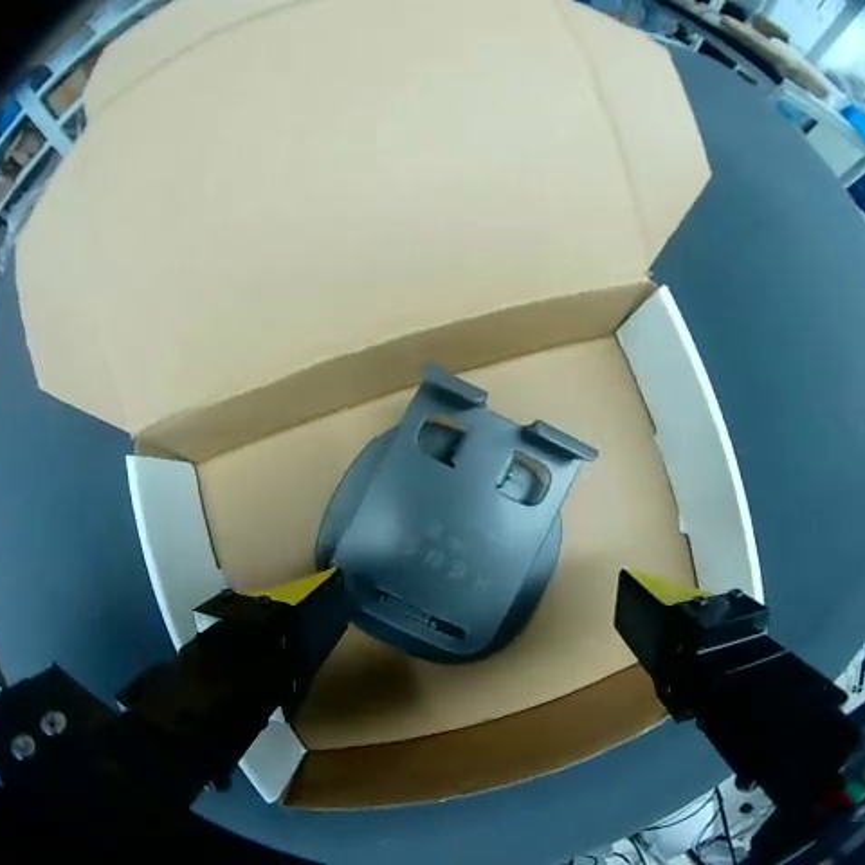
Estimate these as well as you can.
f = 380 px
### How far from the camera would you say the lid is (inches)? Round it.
Measured from the camera, the lid is 3 inches away.

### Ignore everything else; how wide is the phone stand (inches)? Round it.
To fit around the phone stand, the fingers should spread 3 inches.

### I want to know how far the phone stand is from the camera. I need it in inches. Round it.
In this image, the depth of the phone stand is roughly 5 inches.

